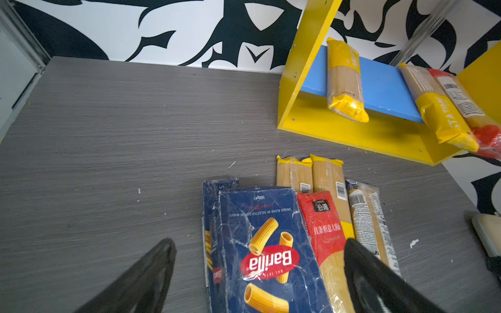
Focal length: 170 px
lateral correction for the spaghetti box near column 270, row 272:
2.0 centimetres right
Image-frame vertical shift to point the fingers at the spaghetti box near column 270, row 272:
Down
